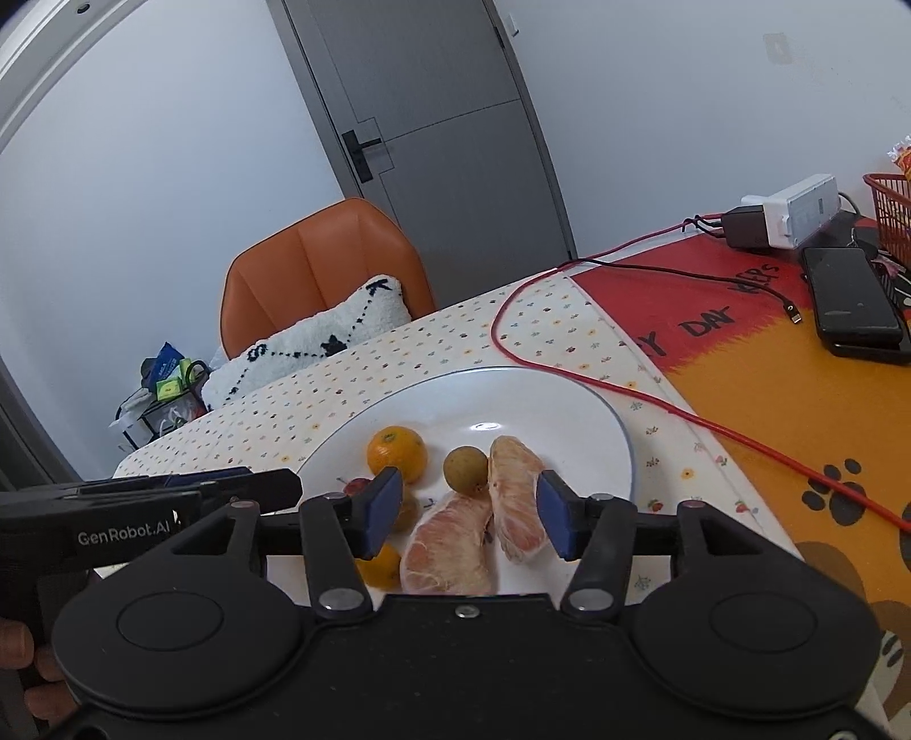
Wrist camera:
The yellow fruit at (466, 463) is roughly 23 mm across.
Of the orange at (399, 448) and the yellow fruit at (466, 463), the more remote from the camera is the orange.
